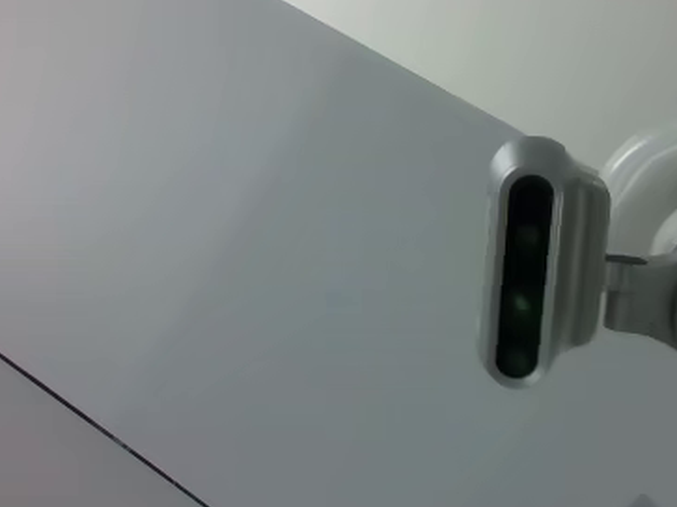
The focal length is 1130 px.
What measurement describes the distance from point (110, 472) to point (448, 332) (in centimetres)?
28.7

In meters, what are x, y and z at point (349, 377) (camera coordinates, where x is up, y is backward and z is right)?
(-0.097, -0.884, 0.009)

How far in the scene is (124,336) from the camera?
94.2cm

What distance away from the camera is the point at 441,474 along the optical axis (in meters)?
0.860

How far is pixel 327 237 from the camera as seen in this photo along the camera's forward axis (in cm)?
89.5

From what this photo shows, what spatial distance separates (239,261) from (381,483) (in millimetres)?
209

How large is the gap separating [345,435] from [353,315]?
9.3cm

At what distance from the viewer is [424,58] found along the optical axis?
1.727m

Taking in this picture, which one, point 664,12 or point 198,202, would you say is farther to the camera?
point 664,12

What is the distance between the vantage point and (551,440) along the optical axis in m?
0.839

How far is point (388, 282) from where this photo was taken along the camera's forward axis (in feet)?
2.885

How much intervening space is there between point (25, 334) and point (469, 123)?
417 millimetres

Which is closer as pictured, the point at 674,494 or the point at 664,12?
the point at 674,494

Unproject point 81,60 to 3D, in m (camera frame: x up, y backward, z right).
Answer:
(0.165, -0.967, -0.219)

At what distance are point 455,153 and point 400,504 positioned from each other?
27.1 cm

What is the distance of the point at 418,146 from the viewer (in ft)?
2.881

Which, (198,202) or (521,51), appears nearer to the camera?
(198,202)

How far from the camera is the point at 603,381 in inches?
32.70

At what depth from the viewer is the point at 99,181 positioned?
956mm

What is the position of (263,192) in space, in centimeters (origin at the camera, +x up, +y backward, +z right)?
(4.9, -91.2, -6.0)

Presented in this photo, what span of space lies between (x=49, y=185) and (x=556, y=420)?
46.5 cm
